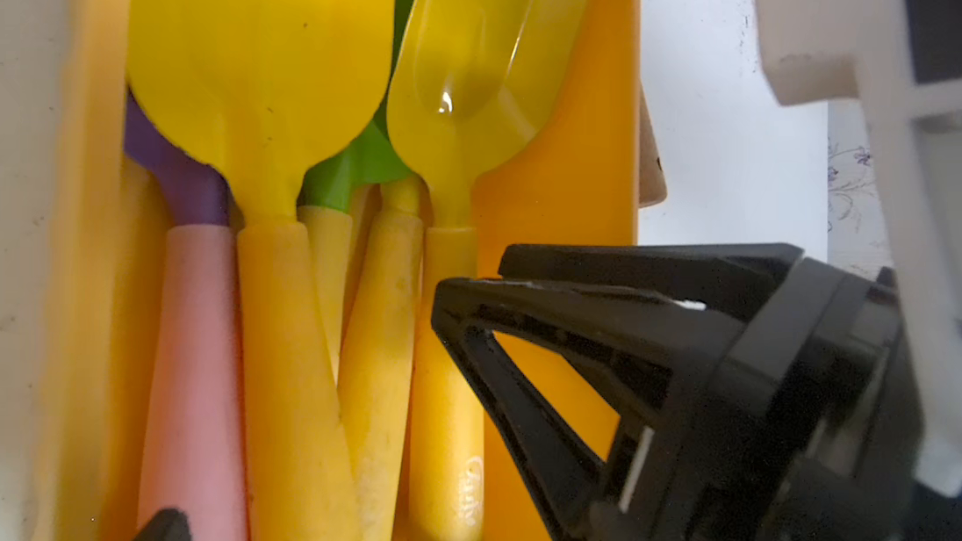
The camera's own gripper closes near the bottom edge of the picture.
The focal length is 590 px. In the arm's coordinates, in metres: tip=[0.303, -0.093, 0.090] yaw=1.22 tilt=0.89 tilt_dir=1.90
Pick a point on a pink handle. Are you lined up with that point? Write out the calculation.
Pink handle: at (194, 434)
Going straight down, the gripper lands at: (240, 451)
Offset right in the picture ~ -0.008 m
Offset up in the picture ~ 0.005 m
Picture right, in the arm's axes = (cos(yaw), sin(yaw)) = (cos(1.22), sin(1.22)) = (0.344, 0.939)
Picture up, in the arm's axes = (-sin(yaw), cos(yaw)) = (-0.939, 0.344)
Move = offset right * picture right + offset up * picture up = -0.008 * (0.344, 0.939) + 0.005 * (-0.939, 0.344) = (-0.007, -0.006) m
New position = tip + move = (0.303, -0.093) + (-0.007, -0.006) = (0.296, -0.099) m
Length of the move = sqrt((-0.007)**2 + (-0.006)**2) = 0.009 m
Lined up (within 0.02 m)? 0.009 < 0.02, so yes
